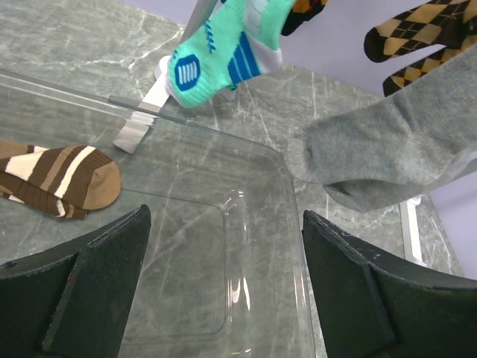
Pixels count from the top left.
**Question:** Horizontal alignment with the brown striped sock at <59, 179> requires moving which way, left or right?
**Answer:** left

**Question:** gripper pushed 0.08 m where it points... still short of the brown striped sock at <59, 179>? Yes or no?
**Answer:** yes

